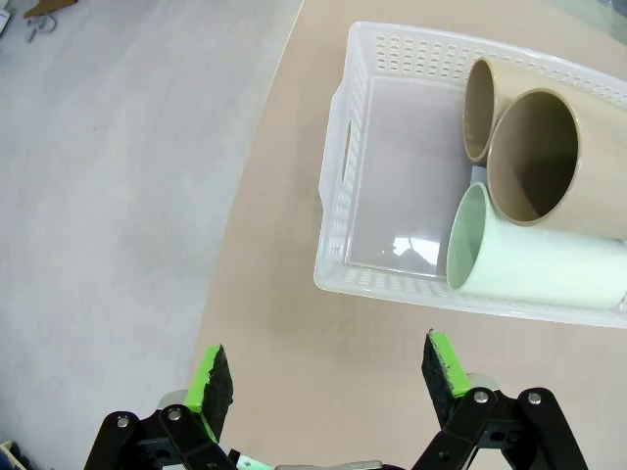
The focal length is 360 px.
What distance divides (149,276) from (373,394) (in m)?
1.058

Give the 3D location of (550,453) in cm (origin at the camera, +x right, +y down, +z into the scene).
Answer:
(6.5, 5.6, 6.6)

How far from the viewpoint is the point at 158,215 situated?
118.8 cm

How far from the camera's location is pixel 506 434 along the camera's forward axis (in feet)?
0.279

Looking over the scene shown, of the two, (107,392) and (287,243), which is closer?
(287,243)

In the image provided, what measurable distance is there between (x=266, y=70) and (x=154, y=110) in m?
0.456

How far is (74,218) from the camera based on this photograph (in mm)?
1232

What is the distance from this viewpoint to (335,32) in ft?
1.127

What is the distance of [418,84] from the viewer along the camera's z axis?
0.332 meters

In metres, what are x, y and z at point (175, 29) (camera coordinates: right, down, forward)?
(-0.537, -0.879, 1.218)

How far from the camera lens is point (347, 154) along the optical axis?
0.295 meters

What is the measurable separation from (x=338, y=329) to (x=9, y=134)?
6.465 ft

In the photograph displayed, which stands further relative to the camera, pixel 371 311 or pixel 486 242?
pixel 371 311

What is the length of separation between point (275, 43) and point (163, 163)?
1.980 ft

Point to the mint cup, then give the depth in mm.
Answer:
(534, 265), 192 mm

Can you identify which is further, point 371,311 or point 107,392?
point 107,392

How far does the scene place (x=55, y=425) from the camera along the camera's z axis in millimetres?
1220

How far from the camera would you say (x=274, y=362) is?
1.121 feet

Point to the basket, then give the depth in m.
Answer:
[338, 187], 0.286 m
